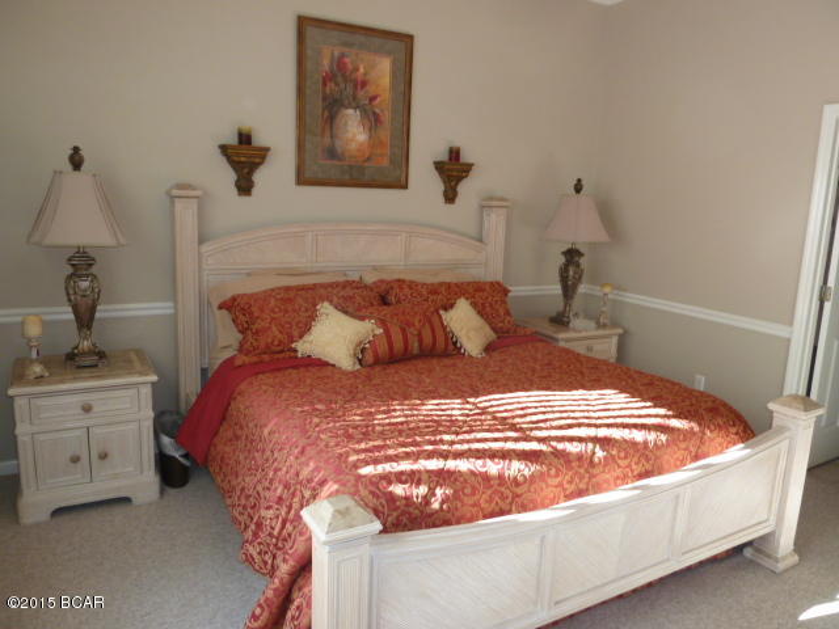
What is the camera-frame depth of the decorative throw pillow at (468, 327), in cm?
323.7
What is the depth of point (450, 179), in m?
4.12
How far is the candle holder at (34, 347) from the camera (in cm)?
282.1
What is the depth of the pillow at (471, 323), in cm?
323.7
